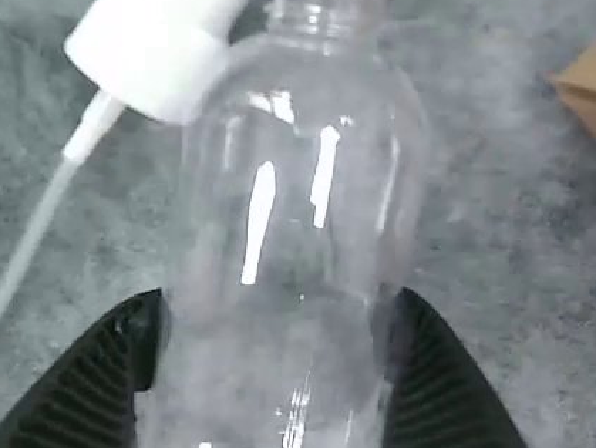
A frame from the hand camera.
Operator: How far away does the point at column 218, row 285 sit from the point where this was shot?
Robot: Around 128 mm
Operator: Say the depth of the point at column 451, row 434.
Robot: Around 94 mm
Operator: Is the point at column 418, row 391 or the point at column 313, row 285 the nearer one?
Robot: The point at column 418, row 391
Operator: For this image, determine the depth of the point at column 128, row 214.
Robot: Around 133 mm
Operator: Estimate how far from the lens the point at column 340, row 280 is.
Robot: Around 129 mm
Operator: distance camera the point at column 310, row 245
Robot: Around 126 mm
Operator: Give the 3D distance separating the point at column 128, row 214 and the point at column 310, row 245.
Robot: Around 39 mm
